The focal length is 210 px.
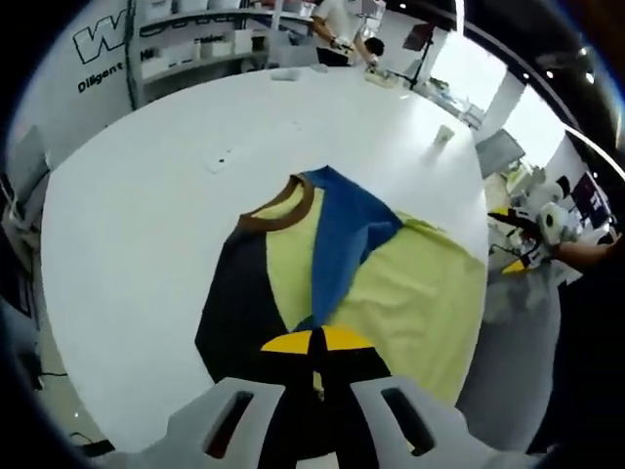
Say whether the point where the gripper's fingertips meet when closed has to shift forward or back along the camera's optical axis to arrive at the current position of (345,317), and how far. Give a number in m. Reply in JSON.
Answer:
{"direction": "forward", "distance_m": 0.114}

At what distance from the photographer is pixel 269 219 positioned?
11.23 inches

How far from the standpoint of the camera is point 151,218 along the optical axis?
0.821 feet

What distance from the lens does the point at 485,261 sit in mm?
368

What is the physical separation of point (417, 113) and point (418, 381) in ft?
3.85

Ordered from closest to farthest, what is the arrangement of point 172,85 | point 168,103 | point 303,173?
point 303,173
point 168,103
point 172,85

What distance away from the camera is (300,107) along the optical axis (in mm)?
557

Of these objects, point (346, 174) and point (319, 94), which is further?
point (319, 94)

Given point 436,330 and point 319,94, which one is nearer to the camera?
point 436,330

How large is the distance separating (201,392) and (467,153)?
1210 millimetres

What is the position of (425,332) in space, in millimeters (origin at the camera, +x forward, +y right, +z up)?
(247, 158, -143)

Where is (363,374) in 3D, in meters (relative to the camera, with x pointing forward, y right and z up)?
(0.061, 0.017, -0.051)

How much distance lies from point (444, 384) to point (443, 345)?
66 mm

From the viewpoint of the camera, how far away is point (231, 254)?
0.25m

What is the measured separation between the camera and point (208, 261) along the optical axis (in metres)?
0.24

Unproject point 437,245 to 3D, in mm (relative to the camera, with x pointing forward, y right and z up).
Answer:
(348, 230, -22)

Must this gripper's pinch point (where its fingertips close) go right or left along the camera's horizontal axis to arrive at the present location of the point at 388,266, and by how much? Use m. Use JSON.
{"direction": "right", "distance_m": 0.110}

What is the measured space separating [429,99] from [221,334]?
3582 millimetres

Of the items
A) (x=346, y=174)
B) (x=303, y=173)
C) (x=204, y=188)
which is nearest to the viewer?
(x=204, y=188)

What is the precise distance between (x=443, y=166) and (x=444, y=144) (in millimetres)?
199

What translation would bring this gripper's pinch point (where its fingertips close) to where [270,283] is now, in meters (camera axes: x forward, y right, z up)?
(0.116, -0.053, -0.009)

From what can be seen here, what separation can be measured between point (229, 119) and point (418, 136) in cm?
65.3

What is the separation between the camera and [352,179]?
1.296ft

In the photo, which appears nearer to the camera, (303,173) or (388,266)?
(388,266)

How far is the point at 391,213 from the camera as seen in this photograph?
33.8 cm

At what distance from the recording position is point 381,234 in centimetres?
31.4

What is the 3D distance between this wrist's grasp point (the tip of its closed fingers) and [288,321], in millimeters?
109
